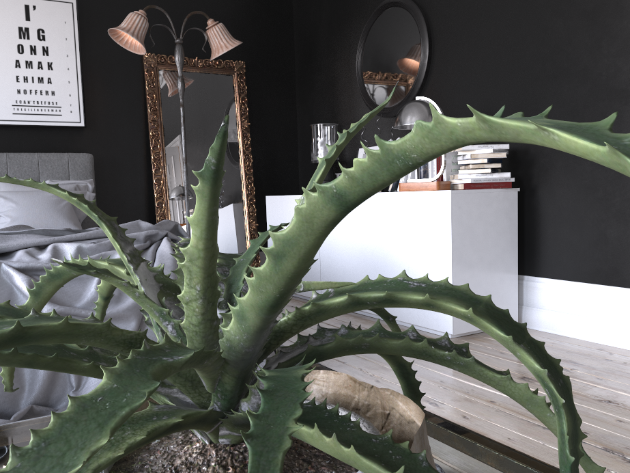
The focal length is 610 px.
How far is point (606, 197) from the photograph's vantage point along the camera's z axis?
3.37 metres

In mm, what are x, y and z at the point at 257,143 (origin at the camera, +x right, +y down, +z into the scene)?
(-573, -923, 6051)

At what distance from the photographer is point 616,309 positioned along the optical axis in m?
3.33

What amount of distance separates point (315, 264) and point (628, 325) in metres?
2.32

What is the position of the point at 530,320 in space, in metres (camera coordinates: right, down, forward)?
(1.35, 0.53, 3.81)

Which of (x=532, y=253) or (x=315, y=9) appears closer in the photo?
(x=532, y=253)

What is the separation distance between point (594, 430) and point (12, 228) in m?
3.49

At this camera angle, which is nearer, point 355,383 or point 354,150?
point 355,383

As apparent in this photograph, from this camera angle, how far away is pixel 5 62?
190 inches

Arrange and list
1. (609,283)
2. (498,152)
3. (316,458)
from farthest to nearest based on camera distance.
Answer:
(498,152), (609,283), (316,458)

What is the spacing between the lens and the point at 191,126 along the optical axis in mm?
5610

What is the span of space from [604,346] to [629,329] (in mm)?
166

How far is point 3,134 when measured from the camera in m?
4.89

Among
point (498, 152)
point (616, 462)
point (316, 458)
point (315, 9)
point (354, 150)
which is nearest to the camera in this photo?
point (316, 458)

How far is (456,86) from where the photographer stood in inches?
169

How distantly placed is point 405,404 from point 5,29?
5398mm

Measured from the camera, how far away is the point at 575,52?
348 centimetres

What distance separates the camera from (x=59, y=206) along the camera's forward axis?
447cm

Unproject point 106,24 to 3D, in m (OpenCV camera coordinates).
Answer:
(-1.81, -1.84, 5.27)

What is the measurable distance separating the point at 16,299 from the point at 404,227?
7.48 ft

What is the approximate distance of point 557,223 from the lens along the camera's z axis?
364 centimetres

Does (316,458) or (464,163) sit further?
(464,163)

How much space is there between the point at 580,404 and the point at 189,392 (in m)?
2.51
